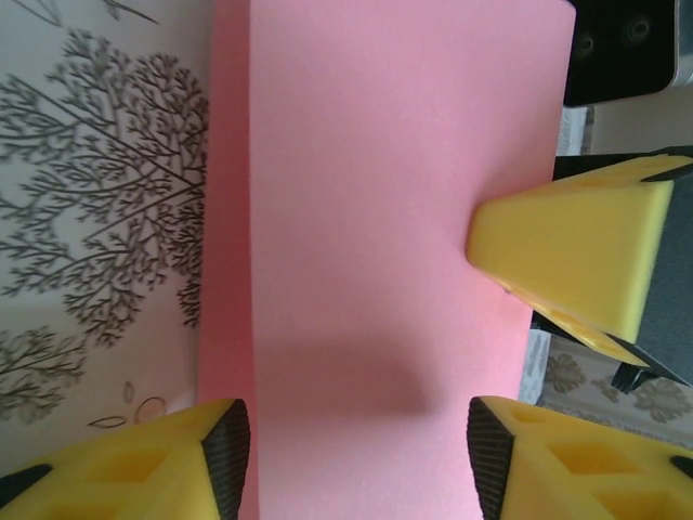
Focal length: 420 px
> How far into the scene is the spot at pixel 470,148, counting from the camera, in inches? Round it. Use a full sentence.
The distance from the camera to the spot at pixel 470,148 is 4 inches.
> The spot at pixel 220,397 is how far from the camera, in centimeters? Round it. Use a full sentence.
The spot at pixel 220,397 sits 10 centimeters from the camera.
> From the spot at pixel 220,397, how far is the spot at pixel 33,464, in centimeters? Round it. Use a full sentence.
Measured in 3D, the distance from the spot at pixel 220,397 to the spot at pixel 33,464 is 4 centimeters.
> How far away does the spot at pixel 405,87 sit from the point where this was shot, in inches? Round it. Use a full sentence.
The spot at pixel 405,87 sits 4 inches from the camera.
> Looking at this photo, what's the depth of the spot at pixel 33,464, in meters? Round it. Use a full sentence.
Relative to the camera, the spot at pixel 33,464 sits at a depth of 0.06 meters.
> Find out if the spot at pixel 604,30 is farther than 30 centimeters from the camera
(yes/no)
no
